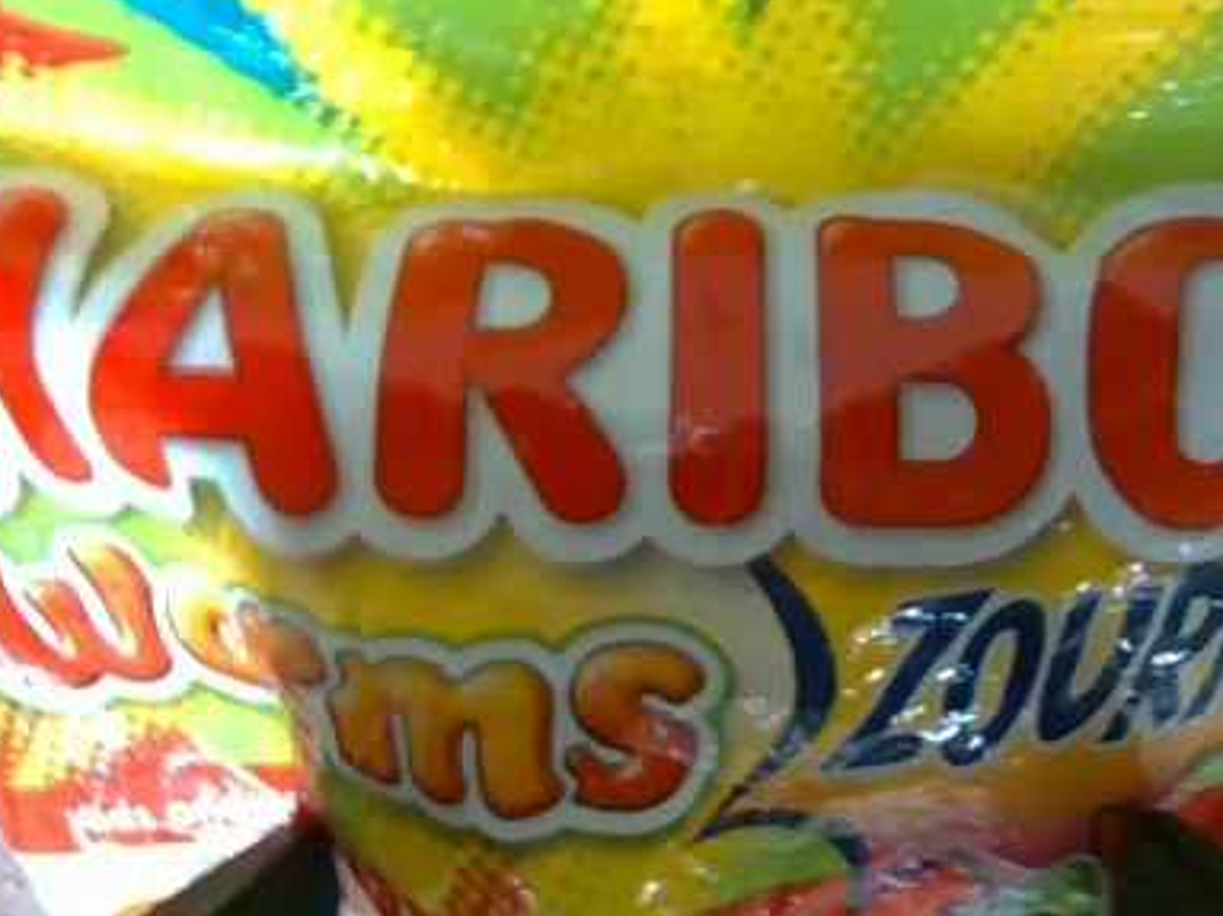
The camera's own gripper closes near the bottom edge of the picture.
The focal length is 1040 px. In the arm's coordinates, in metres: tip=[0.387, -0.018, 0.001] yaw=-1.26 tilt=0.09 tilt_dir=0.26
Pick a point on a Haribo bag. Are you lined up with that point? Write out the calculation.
Haribo bag: at (672, 416)
Where the gripper would land: (707, 899)
Gap right in the image ≈ -0.002 m
Gap up in the image ≈ 0.048 m
Image right, in the arm's axes = (cos(yaw), sin(yaw)) = (cos(-1.26), sin(-1.26)) = (0.306, -0.952)
Image up, in the arm's axes = (-sin(yaw), cos(yaw)) = (0.952, 0.306)
Move = gap right × image right + gap up × image up = -0.002 × (0.306, -0.952) + 0.048 × (0.952, 0.306) = (0.045, 0.017) m
New position = tip + move = (0.387, -0.018) + (0.045, 0.017) = (0.432, -0.001) m
Distance to move = √(0.045² + 0.017²) = 0.048 m
Lined up (within 0.02 m)? 0.048 ≥ 0.02, so no
